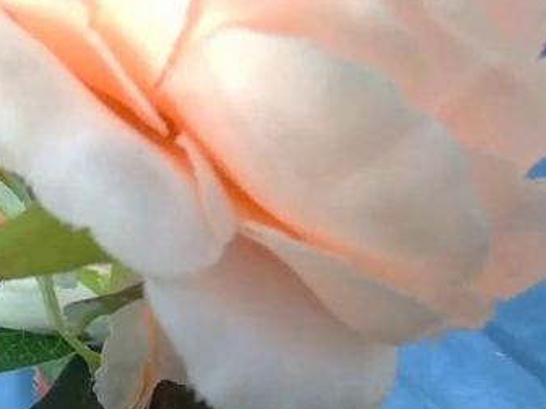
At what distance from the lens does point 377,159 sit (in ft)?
0.254

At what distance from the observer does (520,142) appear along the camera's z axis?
3.28 inches

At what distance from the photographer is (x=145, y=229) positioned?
0.074 m

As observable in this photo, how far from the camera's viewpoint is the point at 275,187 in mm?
77

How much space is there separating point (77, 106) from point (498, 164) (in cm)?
4.6

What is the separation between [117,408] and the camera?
3.97 inches

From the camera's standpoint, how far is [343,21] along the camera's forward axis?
0.244 feet

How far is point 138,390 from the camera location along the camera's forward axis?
107mm

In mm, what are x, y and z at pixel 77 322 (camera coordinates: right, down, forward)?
(-31, 19, 108)

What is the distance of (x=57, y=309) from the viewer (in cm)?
10.5

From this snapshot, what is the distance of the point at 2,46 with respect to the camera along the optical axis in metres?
0.070

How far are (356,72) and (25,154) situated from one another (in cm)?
3.5

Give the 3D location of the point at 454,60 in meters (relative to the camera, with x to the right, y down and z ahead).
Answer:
(0.018, -0.015, 0.079)

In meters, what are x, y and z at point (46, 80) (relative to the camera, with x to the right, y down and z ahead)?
(-0.023, -0.013, 0.071)

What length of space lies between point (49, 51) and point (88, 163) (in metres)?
0.012

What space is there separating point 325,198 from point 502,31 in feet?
0.084

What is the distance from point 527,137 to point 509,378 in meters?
0.304
